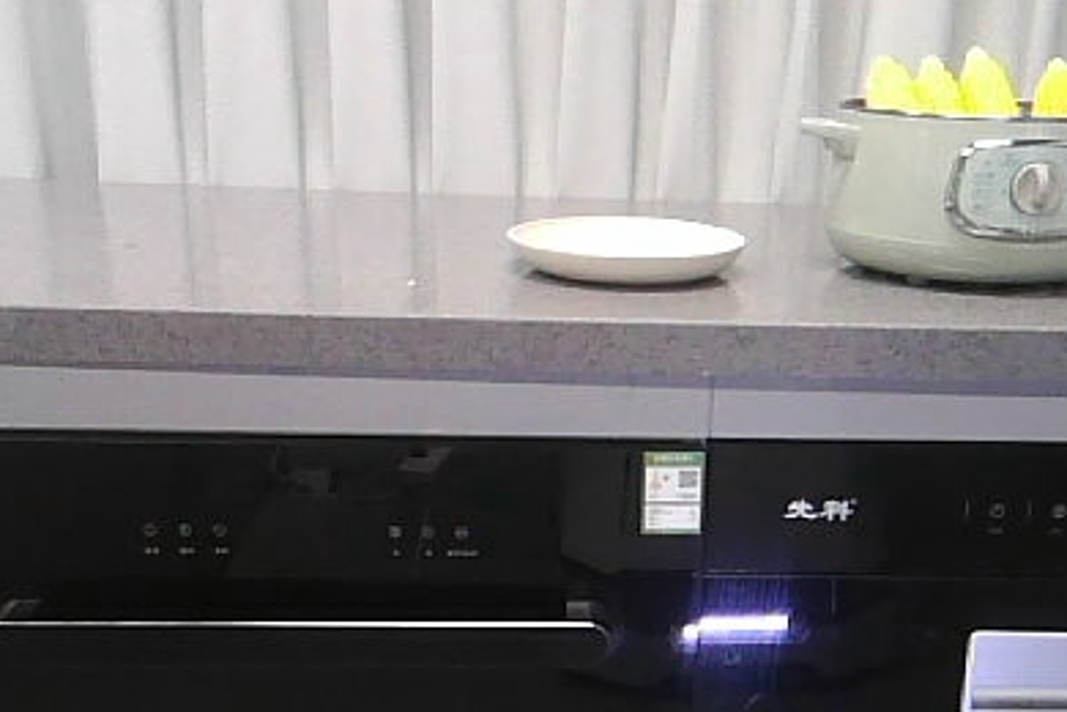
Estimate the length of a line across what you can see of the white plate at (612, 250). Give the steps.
Actual size: about 17.2 cm
Endpoints: (518, 250), (740, 250)
Size in pixels = 740 - 518 = 222 px
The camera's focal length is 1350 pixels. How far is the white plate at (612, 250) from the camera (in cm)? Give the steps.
Distance from the camera = focal length * actual size / size in pixels = 1350 * 17.2 / 222 = 104.6 cm
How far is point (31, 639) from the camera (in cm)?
99.0
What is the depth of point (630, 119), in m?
1.51
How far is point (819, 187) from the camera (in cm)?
154.6
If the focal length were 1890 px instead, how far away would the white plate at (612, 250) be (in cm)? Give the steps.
Distance from the camera = focal length * actual size / size in pixels = 1890 * 17.2 / 222 = 146.4 cm
